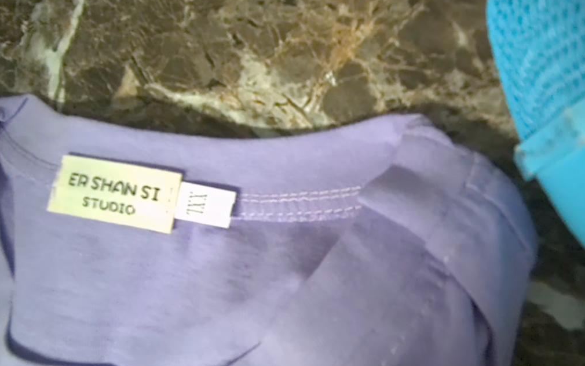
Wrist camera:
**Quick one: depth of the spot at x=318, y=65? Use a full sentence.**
The distance between the lens and the spot at x=318, y=65 is 11.7 cm.

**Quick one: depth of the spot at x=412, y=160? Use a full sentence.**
The distance between the lens and the spot at x=412, y=160 is 9.0 cm.

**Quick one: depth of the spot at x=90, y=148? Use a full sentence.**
The distance between the lens and the spot at x=90, y=148 is 15.0 cm.

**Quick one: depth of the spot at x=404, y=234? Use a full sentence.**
The distance between the lens and the spot at x=404, y=234 is 8.5 cm.

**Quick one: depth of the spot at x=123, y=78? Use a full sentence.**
The distance between the lens and the spot at x=123, y=78 is 15.7 cm.

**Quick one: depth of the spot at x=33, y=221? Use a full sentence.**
The distance between the lens and the spot at x=33, y=221 is 14.9 cm.

